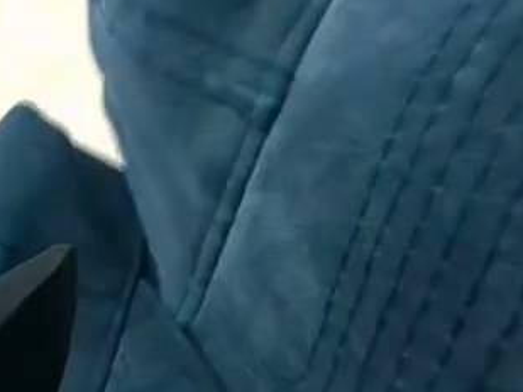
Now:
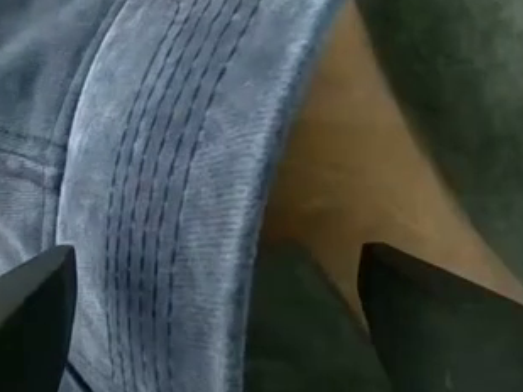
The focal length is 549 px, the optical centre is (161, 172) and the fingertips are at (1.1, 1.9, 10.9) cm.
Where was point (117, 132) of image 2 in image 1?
[413, 59]
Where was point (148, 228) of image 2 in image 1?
[479, 198]
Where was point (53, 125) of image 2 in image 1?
[279, 45]
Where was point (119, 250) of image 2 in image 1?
[392, 221]
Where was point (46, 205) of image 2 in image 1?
[245, 144]
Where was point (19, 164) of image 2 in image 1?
[222, 85]
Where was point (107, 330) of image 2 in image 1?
[320, 322]
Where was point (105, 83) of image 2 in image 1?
out of view
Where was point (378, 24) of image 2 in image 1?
out of view
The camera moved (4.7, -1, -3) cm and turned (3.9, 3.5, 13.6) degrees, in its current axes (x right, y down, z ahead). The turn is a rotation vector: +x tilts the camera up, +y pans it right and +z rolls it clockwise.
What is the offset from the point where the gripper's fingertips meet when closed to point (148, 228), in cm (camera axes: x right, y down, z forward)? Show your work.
Match in image 1: (479, 198)
Lens distortion: small
With the camera's turn undone = (479, 198) rotated by (-3.9, -3.5, -13.6) degrees = (438, 164)
Parallax in x = 438 - 148 = 290 px
Pixels from centre = 438 - 161 = 277 px
Depth = (focal length * move right - pixels from centre * move ahead) / parallax = (549 * 4.7 - 277 * (-3)) / 290 = (2580.3 - (-831)) / 290 = 3411.3 / 290 = 11.8 cm
Right of the camera = (x - centre x) * depth / focal length = (148 - 161) * 11.8 / 549 = -0.3 cm
Down from the camera = (y - centre y) * depth / focal length = (228 - 172) * 11.8 / 549 = 1.2 cm
From the fingertips = (right, down, depth) - fingertips = (-0.3, 1.2, 11.8) - (1.1, 1.9, 10.9) = (-1.4, -0.7, 0.9) cm
Is that point where the fingertips would close? maybe
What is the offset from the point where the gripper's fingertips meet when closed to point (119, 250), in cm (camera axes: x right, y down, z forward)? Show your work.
Match in image 1: (392, 221)
Lens distortion: small
With the camera's turn undone = (392, 221) rotated by (-3.9, -3.5, -13.6) degrees = (364, 206)
Parallax in x = 364 - 119 = 245 px
Pixels from centre = 364 - 161 = 203 px
Depth = (focal length * move right - pixels from centre * move ahead) / parallax = (549 * 4.7 - 203 * (-3)) / 245 = (2580.3 - (-609)) / 245 = 3189.3 / 245 = 13.0 cm
Right of the camera = (x - centre x) * depth / focal length = (119 - 161) * 13.0 / 549 = -1.0 cm
Down from the camera = (y - centre y) * depth / focal length = (250 - 172) * 13.0 / 549 = 1.8 cm
From the fingertips = (right, down, depth) - fingertips = (-1.0, 1.8, 13.0) - (1.1, 1.9, 10.9) = (-2.1, -0.1, 2.1) cm
Is that point where the fingertips would close? no
